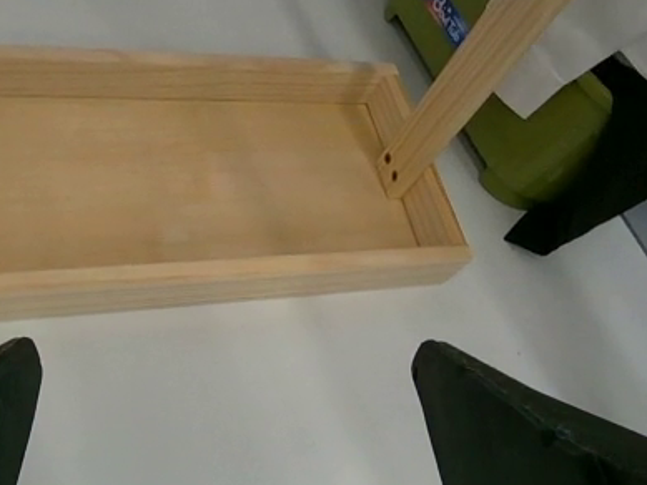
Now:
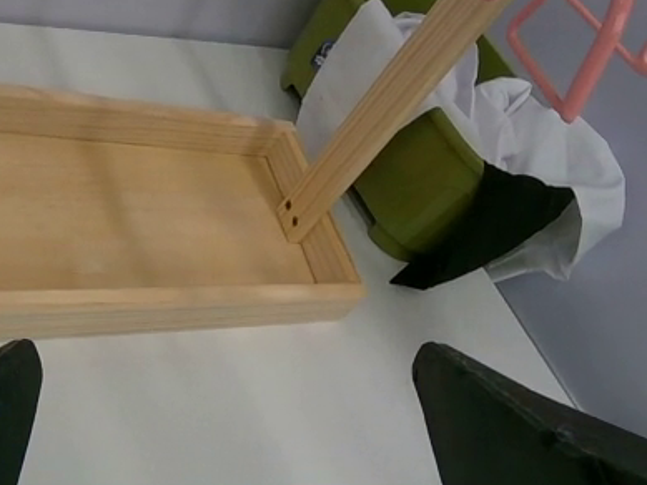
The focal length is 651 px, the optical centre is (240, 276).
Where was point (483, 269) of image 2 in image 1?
[620, 218]
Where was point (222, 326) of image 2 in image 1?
[310, 293]
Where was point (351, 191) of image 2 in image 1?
[461, 136]
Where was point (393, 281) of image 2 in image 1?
[508, 237]
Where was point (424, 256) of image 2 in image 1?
[545, 204]
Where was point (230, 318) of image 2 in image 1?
[319, 285]
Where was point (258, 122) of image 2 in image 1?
[355, 67]
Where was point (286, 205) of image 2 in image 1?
[386, 157]
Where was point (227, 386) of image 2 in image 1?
[314, 356]
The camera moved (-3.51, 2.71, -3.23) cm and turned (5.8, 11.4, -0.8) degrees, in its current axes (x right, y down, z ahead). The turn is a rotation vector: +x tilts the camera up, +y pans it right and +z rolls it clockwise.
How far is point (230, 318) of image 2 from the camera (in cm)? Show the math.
Match in image 1: (319, 285)
Lens distortion: small
With the camera's turn undone = (319, 285) rotated by (-5.8, -11.4, 0.8) degrees = (188, 351)
Shift in x = 188 - 230 = -42 px
Pixels from centre = 188 - 240 = -52 px
Depth = (focal length · move right - pixels from centre · move ahead) / shift = (651 · (-3.51) - (-52) · (-3.23)) / (-42) = (-2285.01 - 167.96) / (-42) = -2452.97 / (-42) = 58.4 cm
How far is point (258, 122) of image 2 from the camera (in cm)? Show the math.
Match in image 1: (355, 67)
Lens distortion: small
With the camera's turn undone = (355, 67) rotated by (-5.8, -11.4, 0.8) degrees = (225, 141)
Shift in x = 225 - 258 = -33 px
Pixels from centre = 225 - 240 = -15 px
Depth = (focal length · move right - pixels from centre · move ahead) / shift = (651 · (-3.51) - (-15) · (-3.23)) / (-33) = (-2285.01 - 48.45) / (-33) = -2333.46 / (-33) = 70.7 cm
